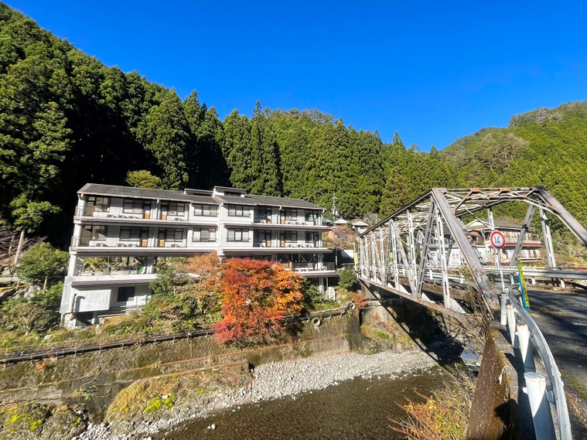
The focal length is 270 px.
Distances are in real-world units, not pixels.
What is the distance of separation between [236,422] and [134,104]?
114 ft

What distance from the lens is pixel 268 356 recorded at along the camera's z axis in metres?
15.8

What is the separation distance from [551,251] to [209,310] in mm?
17791

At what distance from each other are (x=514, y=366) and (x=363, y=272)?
18543 mm

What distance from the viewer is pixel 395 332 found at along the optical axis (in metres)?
18.8

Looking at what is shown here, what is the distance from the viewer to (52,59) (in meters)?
26.7

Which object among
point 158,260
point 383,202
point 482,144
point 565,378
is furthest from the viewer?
point 482,144

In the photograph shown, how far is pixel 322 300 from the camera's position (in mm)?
20366

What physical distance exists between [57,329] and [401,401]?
1789 cm

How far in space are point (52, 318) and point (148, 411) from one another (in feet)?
27.1

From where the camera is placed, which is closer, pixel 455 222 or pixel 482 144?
pixel 455 222

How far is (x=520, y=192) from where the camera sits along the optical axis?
983 cm

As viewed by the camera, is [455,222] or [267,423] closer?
[455,222]

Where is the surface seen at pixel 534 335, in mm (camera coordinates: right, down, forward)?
(2160, 1036, 2191)

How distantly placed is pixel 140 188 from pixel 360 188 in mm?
25674

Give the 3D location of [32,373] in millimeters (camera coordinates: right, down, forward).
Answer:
(-11231, 6715, 12957)

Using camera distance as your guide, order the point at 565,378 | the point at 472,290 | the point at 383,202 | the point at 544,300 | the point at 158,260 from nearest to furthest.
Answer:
the point at 565,378 → the point at 472,290 → the point at 544,300 → the point at 158,260 → the point at 383,202

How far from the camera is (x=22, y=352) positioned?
43.8ft

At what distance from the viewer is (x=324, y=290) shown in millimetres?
22525

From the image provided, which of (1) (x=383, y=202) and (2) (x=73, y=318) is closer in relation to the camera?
(2) (x=73, y=318)

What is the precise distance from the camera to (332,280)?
926 inches

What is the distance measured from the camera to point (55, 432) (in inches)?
436

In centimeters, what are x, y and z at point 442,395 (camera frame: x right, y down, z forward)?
(480, 558, 810)
